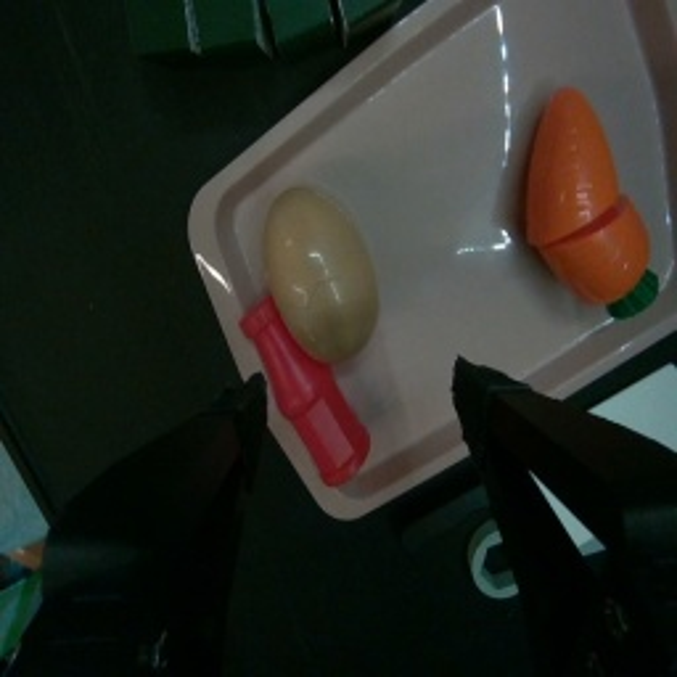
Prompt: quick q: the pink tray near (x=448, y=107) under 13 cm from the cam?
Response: no

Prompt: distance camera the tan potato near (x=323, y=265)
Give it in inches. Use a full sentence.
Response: The camera sees the tan potato near (x=323, y=265) at a depth of 7.0 in.

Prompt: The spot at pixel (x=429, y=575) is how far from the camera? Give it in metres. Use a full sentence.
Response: From the lens, the spot at pixel (x=429, y=575) is about 0.253 m away.

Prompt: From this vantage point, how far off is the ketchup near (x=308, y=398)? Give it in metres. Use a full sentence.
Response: From the lens, the ketchup near (x=308, y=398) is about 0.203 m away.

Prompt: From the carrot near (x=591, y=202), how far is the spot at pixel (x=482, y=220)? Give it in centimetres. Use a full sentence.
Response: The direct distance between the carrot near (x=591, y=202) and the spot at pixel (x=482, y=220) works out to 5.0 cm.

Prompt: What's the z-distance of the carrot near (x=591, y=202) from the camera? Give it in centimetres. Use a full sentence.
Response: The distance from the camera to the carrot near (x=591, y=202) is 16.7 cm.

